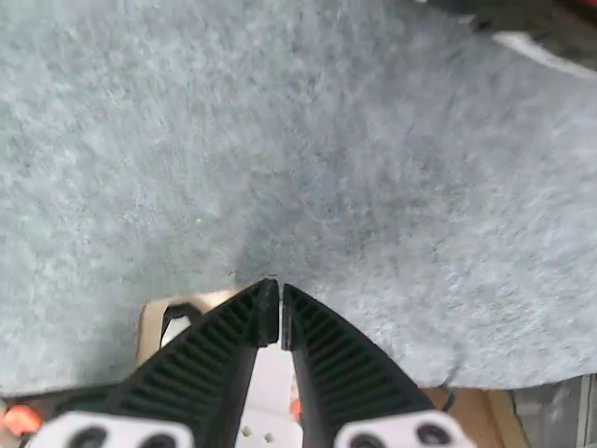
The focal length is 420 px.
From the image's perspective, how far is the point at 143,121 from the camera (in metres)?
0.18

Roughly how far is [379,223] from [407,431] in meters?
0.13

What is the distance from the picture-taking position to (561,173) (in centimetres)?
17.7

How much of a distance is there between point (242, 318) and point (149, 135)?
0.337ft

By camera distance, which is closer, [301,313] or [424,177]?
[301,313]

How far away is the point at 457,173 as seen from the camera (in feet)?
0.59

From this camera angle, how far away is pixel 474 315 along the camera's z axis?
0.714 feet

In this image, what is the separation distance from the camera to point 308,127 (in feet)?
0.57

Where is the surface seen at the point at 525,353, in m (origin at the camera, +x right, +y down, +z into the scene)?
(0.124, 0.071, 0.229)

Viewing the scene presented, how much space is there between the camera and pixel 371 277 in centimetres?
21.1

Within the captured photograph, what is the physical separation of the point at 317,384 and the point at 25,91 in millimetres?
168

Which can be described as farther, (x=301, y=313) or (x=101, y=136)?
(x=101, y=136)

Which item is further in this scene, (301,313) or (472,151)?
(472,151)

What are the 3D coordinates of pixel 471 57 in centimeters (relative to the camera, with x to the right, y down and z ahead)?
(6.5, -6.0, 15.6)

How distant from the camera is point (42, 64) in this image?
0.554 feet

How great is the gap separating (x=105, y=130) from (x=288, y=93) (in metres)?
0.08

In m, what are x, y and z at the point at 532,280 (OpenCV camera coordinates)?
(0.114, 0.029, 0.205)

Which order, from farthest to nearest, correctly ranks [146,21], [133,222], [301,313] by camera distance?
1. [133,222]
2. [146,21]
3. [301,313]

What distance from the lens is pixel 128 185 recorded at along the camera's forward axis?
7.68 inches

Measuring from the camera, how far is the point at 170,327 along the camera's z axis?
0.752 feet

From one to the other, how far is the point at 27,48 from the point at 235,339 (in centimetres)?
14.6

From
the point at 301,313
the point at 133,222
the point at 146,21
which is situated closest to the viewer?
the point at 301,313

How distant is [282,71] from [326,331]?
0.338ft
